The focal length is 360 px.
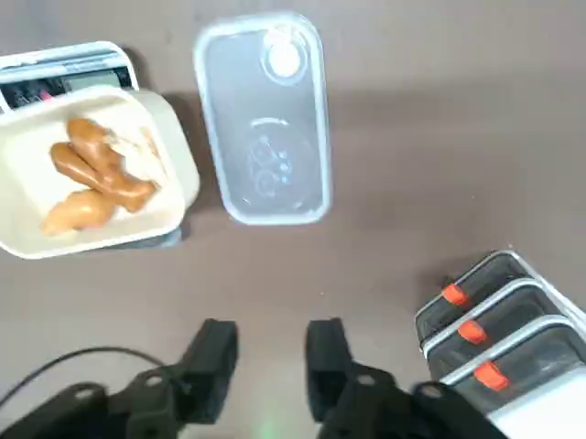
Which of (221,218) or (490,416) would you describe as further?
(221,218)

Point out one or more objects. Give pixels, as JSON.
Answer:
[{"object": "clear plastic container", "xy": [264, 116]}]

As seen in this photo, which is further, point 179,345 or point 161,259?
point 179,345

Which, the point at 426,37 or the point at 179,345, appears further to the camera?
the point at 179,345

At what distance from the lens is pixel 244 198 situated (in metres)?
0.372

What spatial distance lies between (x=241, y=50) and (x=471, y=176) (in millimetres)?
238

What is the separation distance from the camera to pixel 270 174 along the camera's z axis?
0.356 metres

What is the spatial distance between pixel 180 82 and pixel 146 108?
9.0cm

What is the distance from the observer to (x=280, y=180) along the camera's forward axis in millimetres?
357

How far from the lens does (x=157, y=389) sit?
0.095 meters

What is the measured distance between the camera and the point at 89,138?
0.997 feet

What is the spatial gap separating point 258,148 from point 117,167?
13.1 cm

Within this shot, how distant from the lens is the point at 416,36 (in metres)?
0.286

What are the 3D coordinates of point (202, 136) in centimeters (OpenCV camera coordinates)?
(-9.2, -8.6, 34.9)

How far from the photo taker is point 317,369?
0.345 ft

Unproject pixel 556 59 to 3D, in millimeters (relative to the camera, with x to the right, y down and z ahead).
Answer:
(207, -130, 280)

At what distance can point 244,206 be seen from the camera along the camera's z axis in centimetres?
37.6

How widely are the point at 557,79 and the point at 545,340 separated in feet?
0.687
